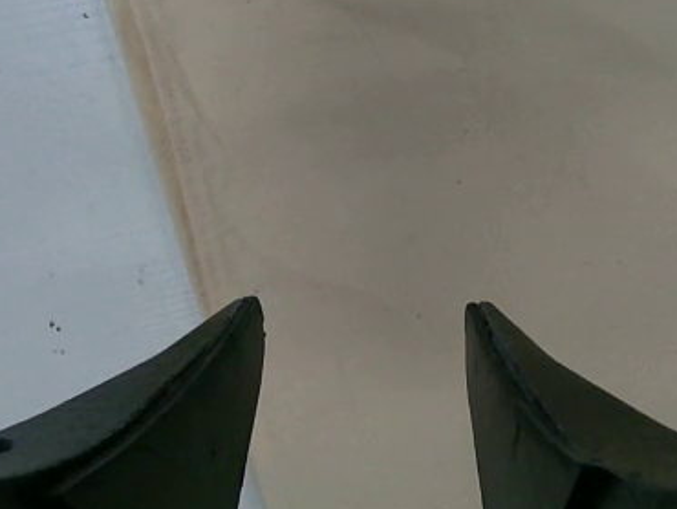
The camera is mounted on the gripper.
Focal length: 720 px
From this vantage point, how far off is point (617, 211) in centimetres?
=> 25cm
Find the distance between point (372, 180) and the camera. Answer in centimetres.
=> 25cm
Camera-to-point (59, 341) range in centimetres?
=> 28cm
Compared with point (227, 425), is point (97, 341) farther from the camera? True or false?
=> true
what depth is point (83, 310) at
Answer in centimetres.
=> 27cm
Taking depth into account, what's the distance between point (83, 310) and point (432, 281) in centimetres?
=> 13cm
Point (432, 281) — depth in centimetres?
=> 26cm
